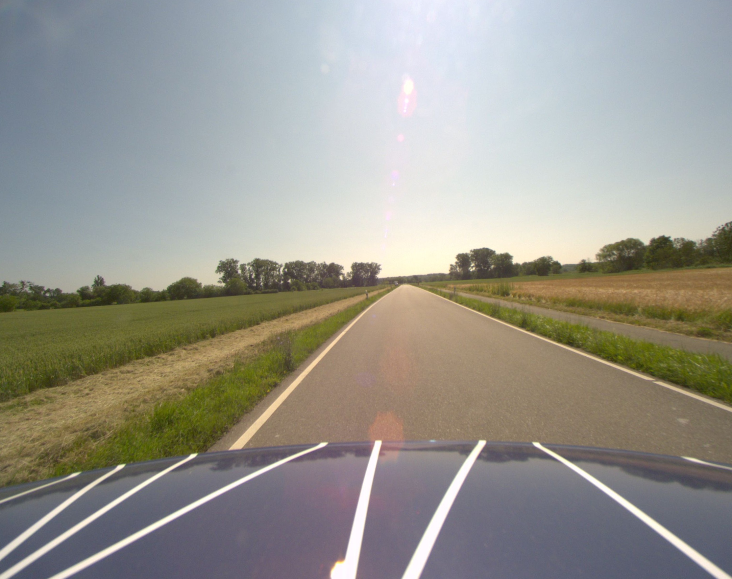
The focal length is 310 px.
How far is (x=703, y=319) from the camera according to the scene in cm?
889

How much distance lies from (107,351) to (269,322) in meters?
10.5

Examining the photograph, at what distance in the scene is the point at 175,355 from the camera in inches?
461

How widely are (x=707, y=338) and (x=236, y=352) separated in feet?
45.7

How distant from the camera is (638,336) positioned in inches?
349

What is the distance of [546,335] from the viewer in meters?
8.21

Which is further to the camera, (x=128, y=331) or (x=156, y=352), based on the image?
(x=128, y=331)

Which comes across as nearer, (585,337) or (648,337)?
(585,337)

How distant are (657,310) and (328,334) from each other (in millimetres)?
11810

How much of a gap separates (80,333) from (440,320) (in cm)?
2082

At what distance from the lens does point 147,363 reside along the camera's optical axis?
11363 mm

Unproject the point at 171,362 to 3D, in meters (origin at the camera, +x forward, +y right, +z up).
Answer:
(10.96, -6.69, -2.52)

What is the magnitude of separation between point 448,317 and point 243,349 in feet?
27.5

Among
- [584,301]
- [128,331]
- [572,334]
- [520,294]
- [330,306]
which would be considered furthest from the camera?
[330,306]

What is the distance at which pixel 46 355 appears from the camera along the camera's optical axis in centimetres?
1132

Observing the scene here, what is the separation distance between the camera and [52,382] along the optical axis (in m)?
8.65

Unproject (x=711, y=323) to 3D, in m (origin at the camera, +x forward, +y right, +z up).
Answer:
(8.43, 9.99, -0.97)

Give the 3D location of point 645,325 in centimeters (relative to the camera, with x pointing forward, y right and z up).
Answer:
(985, 933, -119)

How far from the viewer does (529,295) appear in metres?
21.0

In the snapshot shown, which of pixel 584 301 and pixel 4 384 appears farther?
pixel 584 301

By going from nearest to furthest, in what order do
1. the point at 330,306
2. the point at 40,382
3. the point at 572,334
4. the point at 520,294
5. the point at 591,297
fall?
the point at 572,334, the point at 40,382, the point at 591,297, the point at 520,294, the point at 330,306

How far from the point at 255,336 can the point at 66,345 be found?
25.0ft

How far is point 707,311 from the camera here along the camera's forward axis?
30.0 feet
